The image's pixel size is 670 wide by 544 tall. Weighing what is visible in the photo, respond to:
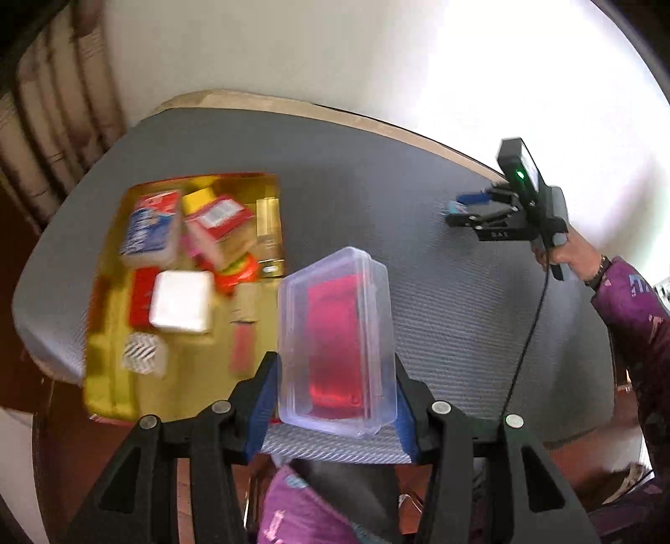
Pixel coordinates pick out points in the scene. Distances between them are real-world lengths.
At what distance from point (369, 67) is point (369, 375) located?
553mm

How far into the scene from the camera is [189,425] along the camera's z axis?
6.9 centimetres

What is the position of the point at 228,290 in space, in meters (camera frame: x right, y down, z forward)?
(-0.094, 0.004, 0.225)

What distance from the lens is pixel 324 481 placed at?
0.193 meters

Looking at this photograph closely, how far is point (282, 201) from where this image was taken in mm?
328

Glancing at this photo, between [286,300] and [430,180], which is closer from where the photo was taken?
[286,300]

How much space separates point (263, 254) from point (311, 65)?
0.449 meters

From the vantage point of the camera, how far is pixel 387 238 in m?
0.341

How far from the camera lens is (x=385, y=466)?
0.210 meters

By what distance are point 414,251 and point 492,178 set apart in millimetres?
389

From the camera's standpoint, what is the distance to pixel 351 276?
10.6cm

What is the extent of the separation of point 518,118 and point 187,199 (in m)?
0.657

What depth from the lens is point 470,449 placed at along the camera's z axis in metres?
0.055

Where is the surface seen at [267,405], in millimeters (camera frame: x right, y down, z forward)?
(-25, 47, 92)

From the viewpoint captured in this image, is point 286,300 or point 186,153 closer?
point 286,300

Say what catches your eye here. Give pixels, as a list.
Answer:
- clear plastic case (335, 339)
- open toffee box (105, 377)

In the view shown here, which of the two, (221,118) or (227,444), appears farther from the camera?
(221,118)

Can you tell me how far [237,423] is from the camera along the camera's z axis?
72mm
